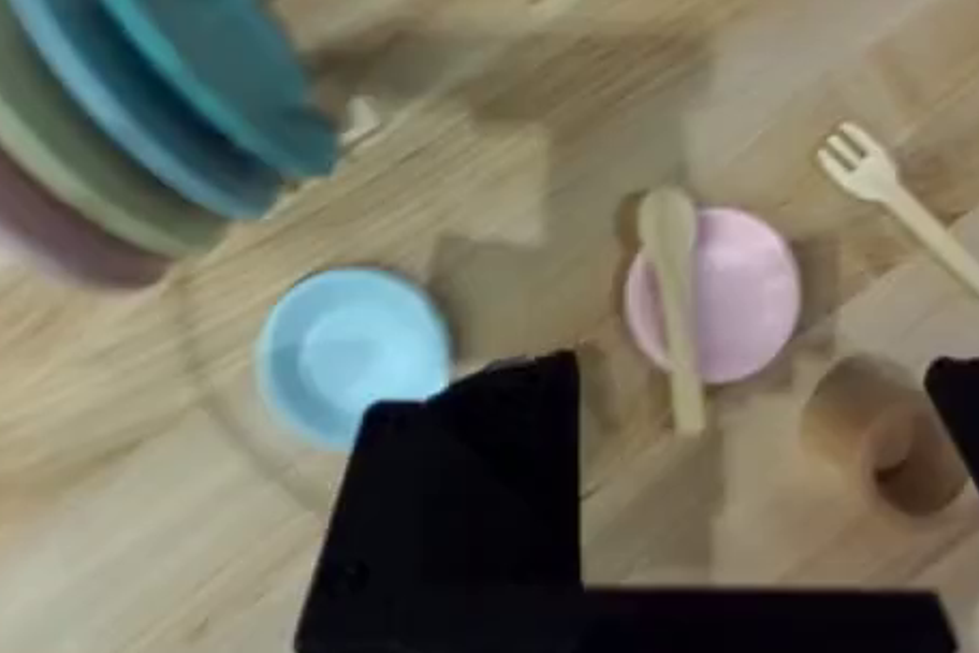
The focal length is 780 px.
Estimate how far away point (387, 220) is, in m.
0.34
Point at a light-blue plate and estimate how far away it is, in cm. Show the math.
Pixel: (355, 346)
Endpoints: (268, 402), (429, 299)
Span in the image = sqrt((429 - 268)^2 + (402 - 299)^2) = 191 px
Actual span: about 8.1 cm
Depth = focal length * actual span / span in the image = 780 * 8.1 / 191 = 33.1 cm
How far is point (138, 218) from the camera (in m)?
0.24
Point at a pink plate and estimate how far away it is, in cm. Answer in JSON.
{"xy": [746, 263], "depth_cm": 35.5}
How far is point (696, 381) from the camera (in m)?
0.35
